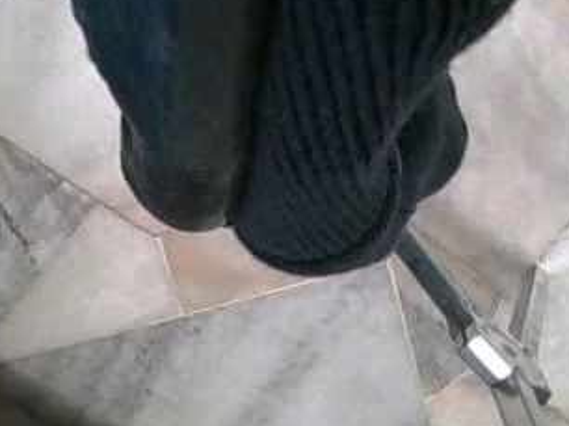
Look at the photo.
The extra depth of the surface at (77, 279) over the surface at (556, 10) is 116 millimeters.
The extra depth of the surface at (257, 328) over the surface at (45, 159) is 122 millimeters.
The extra depth of the surface at (343, 307) over the surface at (525, 73) is 128 millimeters.
Along the camera's viewing axis, the surface at (220, 291) is 851 millimeters out.
In the real scene, the surface at (556, 10) and the surface at (257, 328) are separated by 456 millimeters, point to point.
In the real scene, the surface at (220, 291) and the surface at (343, 307) are separated by 145 millimeters, point to point.
distance from the surface at (525, 73) to the surface at (77, 279) is roughly 518 millimeters
